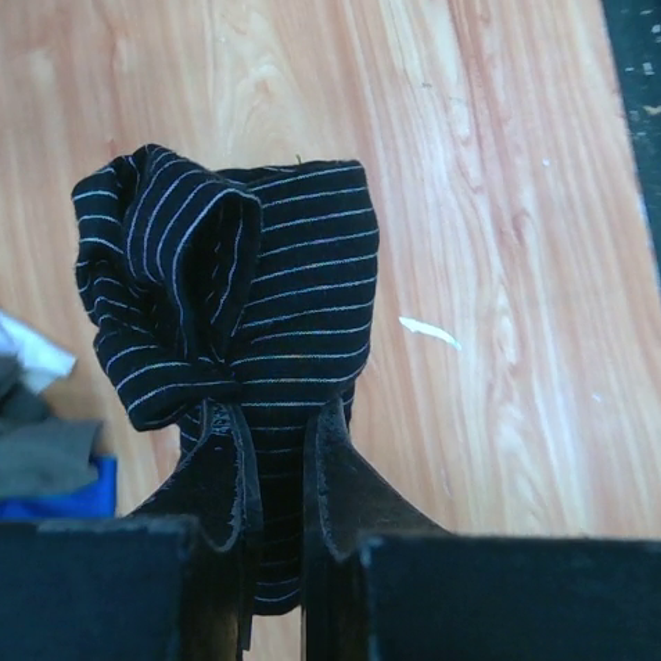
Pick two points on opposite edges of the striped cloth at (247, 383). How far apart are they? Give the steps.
Real size ≈ 5.1 cm
Opposite edges: (106, 371), (352, 392)
Apparent size = √((352 - 106)² + (392 - 371)²) = 247 px
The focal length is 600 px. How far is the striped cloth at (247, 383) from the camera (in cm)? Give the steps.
Depth = focal length × real size / apparent size = 600 × 5.1 / 247 = 12.4 cm
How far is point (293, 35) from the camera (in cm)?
31.5
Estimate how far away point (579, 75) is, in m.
0.290
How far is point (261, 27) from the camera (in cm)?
31.8
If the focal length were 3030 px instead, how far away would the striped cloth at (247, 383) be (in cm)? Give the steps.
Depth = focal length × real size / apparent size = 3030 × 5.1 / 247 = 62.6 cm
